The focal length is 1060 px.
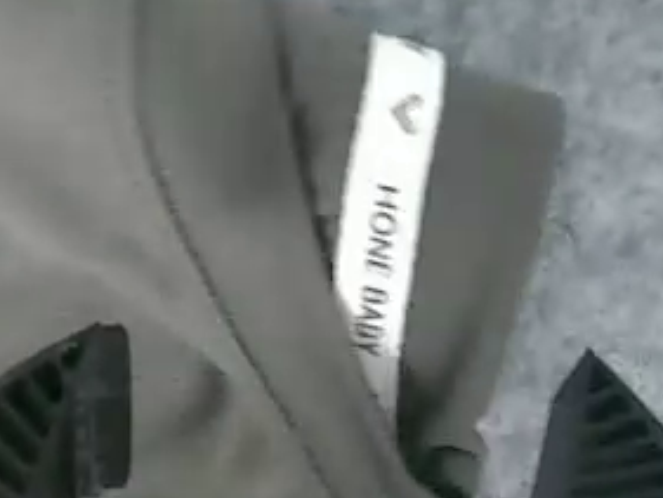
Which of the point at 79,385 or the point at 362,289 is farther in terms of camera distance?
the point at 362,289

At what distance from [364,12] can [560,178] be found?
0.140 ft

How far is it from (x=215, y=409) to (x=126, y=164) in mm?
44

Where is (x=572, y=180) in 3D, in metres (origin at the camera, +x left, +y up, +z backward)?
(-0.038, 0.011, -0.177)

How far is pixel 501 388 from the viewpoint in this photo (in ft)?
0.627

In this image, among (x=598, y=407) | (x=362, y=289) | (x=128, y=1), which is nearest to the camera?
(x=598, y=407)

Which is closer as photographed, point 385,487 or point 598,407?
point 598,407

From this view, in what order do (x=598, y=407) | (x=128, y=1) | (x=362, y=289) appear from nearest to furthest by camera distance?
(x=598, y=407) → (x=128, y=1) → (x=362, y=289)

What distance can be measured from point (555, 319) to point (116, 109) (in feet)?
0.276

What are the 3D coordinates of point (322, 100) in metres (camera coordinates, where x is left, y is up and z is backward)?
(0.001, 0.022, -0.154)

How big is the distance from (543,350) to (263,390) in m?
0.051

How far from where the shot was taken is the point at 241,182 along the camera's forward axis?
0.509 feet

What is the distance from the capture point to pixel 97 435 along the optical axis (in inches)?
4.68

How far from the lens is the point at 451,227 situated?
164 millimetres

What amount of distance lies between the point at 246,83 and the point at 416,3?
0.098 feet

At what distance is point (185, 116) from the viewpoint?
15.0 cm

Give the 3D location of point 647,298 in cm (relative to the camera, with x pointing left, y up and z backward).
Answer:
(-5.2, -0.8, -18.7)

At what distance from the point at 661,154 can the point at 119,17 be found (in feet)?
0.293

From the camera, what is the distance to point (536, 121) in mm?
164

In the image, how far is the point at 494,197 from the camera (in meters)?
0.164

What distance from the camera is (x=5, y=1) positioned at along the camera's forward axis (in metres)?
0.143

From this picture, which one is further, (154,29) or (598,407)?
(154,29)

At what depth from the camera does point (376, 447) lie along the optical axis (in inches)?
6.59
